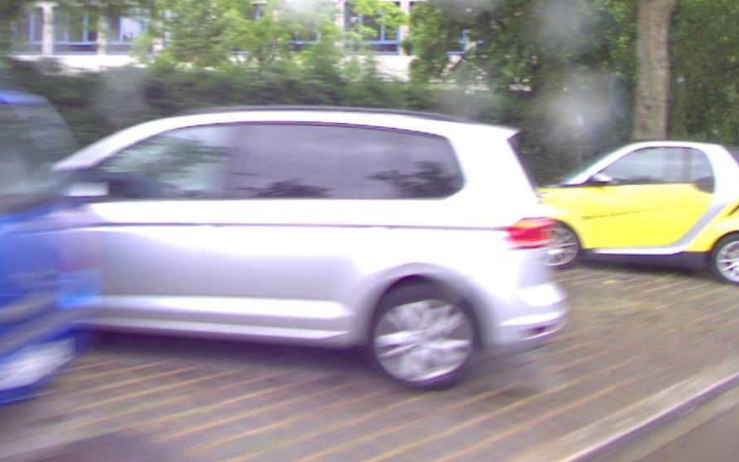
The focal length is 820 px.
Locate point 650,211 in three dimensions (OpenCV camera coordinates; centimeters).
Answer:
(304, -25, 998)

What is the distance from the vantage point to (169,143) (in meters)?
6.39

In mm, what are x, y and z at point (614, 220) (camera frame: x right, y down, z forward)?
(2691, -149, 10063)

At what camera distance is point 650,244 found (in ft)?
32.9

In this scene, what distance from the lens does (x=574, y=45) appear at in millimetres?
18473

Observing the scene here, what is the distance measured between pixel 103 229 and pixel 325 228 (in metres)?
1.41

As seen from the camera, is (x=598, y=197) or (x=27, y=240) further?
(x=598, y=197)

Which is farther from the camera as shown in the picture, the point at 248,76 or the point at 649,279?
the point at 248,76

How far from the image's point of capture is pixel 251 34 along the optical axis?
82.8 feet

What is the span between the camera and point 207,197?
501 centimetres

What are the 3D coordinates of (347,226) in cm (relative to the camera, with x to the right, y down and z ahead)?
(-14, -3, 502)

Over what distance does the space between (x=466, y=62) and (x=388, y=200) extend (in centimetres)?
1510

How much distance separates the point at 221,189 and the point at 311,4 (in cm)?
2159

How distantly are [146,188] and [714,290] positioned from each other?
6545 millimetres

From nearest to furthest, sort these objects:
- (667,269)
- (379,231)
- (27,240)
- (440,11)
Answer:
(27,240) → (379,231) → (667,269) → (440,11)

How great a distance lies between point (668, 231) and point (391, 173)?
5.79 m

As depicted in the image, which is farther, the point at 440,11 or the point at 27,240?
the point at 440,11

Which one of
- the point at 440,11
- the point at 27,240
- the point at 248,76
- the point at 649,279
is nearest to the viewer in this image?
the point at 27,240

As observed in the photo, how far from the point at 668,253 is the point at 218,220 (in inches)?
255

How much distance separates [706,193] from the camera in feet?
32.4

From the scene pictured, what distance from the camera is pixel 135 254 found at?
503 centimetres

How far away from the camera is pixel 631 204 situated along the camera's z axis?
1000 centimetres

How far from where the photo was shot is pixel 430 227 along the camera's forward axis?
5.07 meters
